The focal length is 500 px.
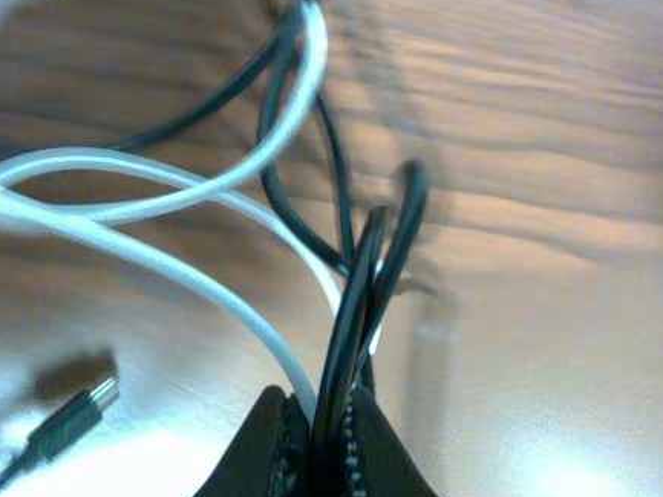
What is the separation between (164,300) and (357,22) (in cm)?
11.2

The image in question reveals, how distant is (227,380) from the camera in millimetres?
154

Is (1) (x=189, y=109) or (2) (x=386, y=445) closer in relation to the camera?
(2) (x=386, y=445)

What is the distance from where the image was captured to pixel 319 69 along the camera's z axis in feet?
0.54

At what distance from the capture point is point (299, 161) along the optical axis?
0.16 meters

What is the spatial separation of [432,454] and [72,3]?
0.19 metres

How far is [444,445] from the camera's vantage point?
19.9cm

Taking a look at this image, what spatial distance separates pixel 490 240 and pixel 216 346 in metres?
0.12

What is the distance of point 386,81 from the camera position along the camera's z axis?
0.18 m

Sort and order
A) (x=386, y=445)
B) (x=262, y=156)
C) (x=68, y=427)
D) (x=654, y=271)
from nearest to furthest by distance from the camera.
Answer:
(x=386, y=445) < (x=68, y=427) < (x=262, y=156) < (x=654, y=271)

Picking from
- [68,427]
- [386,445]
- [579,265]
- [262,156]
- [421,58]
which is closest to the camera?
[386,445]

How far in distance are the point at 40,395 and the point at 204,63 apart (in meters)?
0.10

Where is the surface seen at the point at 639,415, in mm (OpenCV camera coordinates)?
(161, 87, 263)

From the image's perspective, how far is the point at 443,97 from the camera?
18.9cm

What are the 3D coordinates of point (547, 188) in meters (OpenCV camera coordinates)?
(0.095, -0.026, 0.220)

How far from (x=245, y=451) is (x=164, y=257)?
86 millimetres

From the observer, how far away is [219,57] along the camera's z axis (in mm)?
147

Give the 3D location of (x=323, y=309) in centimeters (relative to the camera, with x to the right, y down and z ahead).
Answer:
(-0.3, 2.1, 16.8)

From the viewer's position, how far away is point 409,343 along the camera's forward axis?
0.613ft

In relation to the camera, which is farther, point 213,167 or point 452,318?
point 452,318

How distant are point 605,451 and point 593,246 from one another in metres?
0.10

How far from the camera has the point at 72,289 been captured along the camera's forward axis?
0.13m
